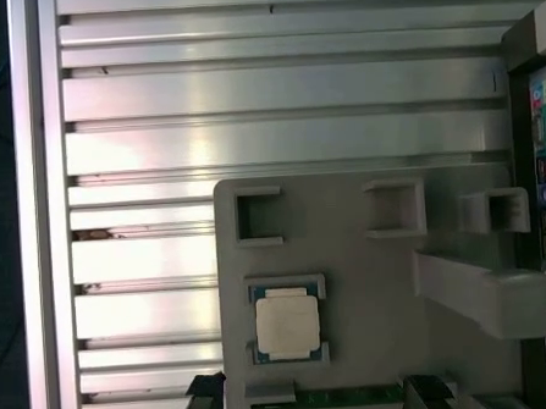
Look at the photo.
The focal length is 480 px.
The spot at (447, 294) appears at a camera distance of 28.5 cm.
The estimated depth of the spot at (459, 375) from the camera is 34.7 cm.
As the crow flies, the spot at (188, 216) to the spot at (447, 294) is 18.6 cm.
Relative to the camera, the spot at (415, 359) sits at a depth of 34.7 cm.
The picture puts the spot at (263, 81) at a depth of 35.7 cm.
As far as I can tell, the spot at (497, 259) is 34.8 cm from the camera.
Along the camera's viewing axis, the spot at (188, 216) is 35.6 cm out.
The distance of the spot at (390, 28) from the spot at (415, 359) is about 24.5 cm.
